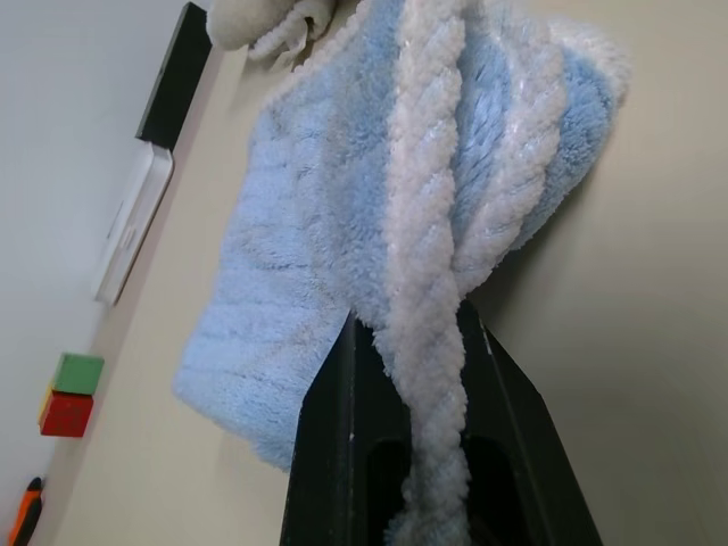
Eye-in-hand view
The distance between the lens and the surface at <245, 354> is 12.1 cm.
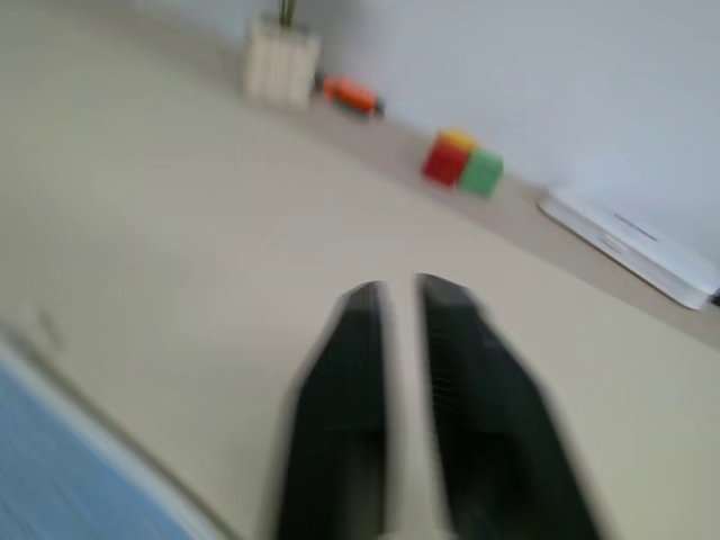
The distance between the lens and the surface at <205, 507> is 16.8 cm.
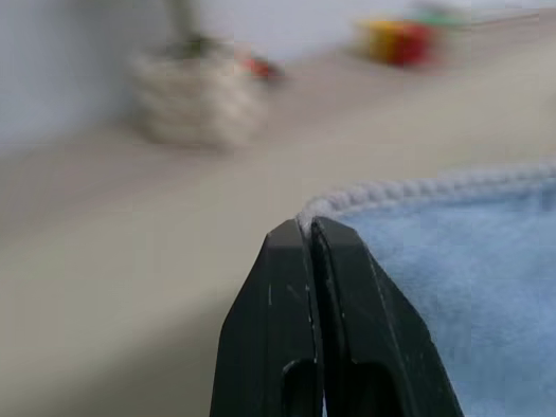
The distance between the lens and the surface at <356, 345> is 6.1 cm.
